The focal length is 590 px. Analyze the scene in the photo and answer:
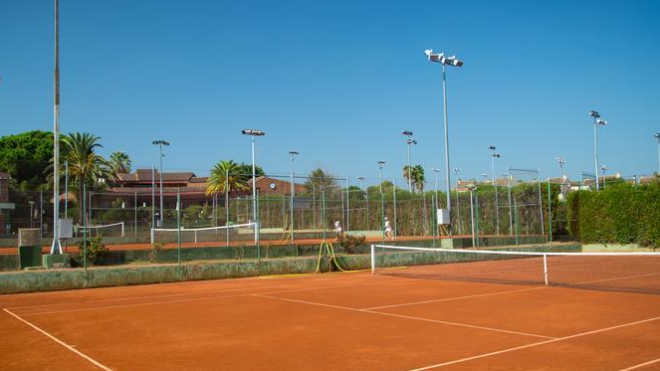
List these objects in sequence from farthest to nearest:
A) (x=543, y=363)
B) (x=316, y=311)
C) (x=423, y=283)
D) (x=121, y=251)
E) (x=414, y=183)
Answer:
(x=414, y=183)
(x=121, y=251)
(x=423, y=283)
(x=316, y=311)
(x=543, y=363)

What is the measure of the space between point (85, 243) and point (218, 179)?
4311cm

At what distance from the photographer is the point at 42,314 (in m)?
11.8

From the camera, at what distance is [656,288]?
48.8ft

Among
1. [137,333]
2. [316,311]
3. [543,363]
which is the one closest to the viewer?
[543,363]

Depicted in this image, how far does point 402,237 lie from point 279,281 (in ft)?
61.8

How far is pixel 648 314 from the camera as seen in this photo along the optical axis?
10.8m

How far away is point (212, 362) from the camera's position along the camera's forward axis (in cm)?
738

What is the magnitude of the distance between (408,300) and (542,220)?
21.8 meters

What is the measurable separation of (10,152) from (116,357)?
75.6 meters

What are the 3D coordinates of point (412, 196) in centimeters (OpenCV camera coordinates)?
(498, 67, 3617)

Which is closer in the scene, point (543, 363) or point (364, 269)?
point (543, 363)

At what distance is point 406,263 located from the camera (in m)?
23.4

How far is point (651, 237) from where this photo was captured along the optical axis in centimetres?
3062

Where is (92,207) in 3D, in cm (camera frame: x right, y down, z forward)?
(-1175, 109, 2842)

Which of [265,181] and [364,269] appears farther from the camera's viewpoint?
[265,181]

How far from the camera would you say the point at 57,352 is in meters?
7.99

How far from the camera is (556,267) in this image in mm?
22446

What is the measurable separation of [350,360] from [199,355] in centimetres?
204

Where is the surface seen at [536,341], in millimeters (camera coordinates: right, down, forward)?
(2883, 2197, 8497)

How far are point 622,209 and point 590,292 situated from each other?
19.5 meters

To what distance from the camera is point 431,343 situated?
8478 mm

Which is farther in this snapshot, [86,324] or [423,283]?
[423,283]
